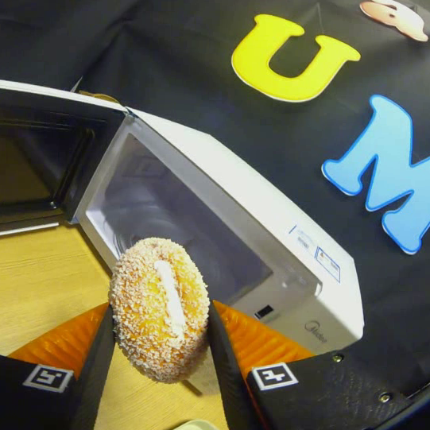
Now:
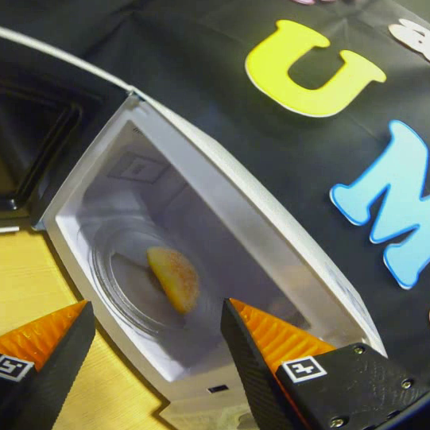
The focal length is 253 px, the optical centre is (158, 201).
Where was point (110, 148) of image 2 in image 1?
[119, 155]
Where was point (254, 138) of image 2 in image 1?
[247, 128]
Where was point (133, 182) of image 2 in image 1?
[144, 178]
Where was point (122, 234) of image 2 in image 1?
[139, 220]
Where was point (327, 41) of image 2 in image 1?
[301, 29]
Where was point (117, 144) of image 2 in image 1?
[124, 151]
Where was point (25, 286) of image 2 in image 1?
[66, 268]
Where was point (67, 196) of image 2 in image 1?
[92, 195]
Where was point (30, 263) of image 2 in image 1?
[69, 250]
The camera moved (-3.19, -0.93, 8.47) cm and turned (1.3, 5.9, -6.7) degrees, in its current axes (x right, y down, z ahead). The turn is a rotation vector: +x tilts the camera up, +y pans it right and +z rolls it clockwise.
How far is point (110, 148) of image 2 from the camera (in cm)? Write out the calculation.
Same point in image 1: (119, 155)
Lens distortion: too large to triangulate
Estimated depth ~ 26.7 cm
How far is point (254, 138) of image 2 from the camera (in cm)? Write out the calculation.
Same point in image 1: (247, 128)
Lens distortion: too large to triangulate
Estimated depth ~ 52.1 cm
